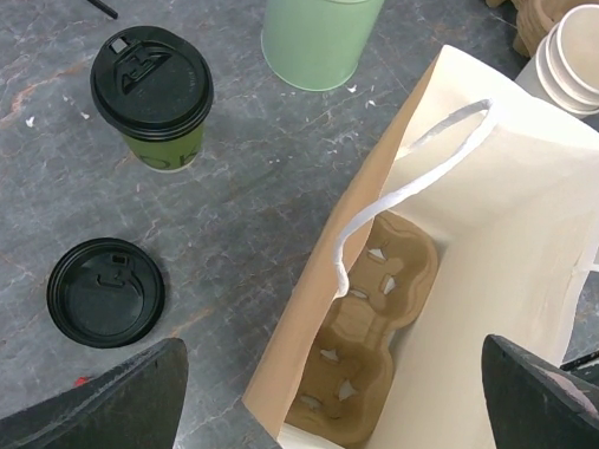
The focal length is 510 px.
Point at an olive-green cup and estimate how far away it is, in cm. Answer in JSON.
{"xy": [151, 78], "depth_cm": 38.0}
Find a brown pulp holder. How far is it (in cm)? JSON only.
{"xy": [339, 401], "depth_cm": 47.1}
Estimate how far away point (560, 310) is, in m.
0.27
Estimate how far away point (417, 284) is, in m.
0.48
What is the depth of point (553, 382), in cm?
10.5
